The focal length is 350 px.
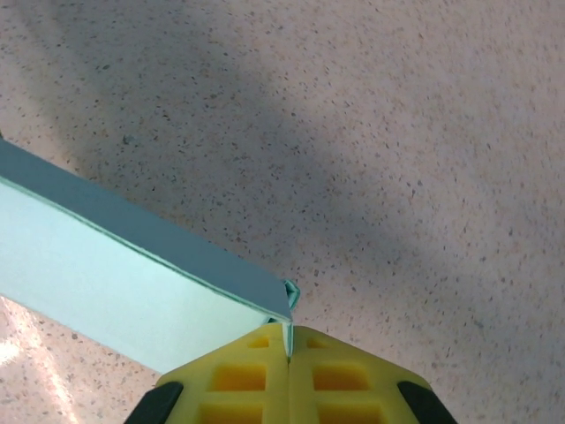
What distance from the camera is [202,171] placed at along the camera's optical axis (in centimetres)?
25.1

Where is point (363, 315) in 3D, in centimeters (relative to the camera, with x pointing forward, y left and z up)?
(23.7, -5.4, -6.9)

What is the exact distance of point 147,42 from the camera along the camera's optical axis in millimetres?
272

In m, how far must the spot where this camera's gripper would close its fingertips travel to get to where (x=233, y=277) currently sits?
0.024

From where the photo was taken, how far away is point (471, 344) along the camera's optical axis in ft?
0.781

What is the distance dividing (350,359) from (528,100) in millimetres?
318

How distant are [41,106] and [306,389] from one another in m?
0.287

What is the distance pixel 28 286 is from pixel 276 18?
27.1 centimetres

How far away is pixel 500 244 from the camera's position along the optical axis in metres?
0.257

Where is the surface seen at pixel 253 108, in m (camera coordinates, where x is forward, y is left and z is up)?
(0.266, 0.023, 0.083)

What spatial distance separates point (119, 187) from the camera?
243 mm

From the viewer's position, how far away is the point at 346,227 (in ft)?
0.821

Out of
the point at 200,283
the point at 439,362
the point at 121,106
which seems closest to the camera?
the point at 200,283

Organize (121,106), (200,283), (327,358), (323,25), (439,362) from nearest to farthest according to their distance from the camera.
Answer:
(327,358) → (200,283) → (439,362) → (121,106) → (323,25)

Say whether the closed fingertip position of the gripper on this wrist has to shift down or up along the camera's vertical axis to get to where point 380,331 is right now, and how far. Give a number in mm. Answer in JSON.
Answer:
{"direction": "down", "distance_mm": 45}

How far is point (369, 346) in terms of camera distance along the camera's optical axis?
23.2 centimetres

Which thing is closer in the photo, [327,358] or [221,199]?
[327,358]

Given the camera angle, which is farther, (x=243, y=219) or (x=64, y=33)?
(x=64, y=33)

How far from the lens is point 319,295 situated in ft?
0.779

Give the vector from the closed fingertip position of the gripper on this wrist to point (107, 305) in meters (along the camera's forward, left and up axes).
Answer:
(0.009, 0.054, 0.008)

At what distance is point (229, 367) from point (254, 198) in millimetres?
184

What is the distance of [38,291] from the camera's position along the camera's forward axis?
0.102m

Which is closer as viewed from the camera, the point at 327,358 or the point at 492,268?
the point at 327,358

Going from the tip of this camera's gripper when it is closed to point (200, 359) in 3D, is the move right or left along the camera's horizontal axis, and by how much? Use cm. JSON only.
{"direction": "left", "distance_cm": 1.9}

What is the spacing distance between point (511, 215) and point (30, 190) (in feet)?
0.977

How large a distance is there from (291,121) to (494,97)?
17.4 cm

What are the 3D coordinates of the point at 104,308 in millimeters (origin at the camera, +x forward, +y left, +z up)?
(103, 54, -28)
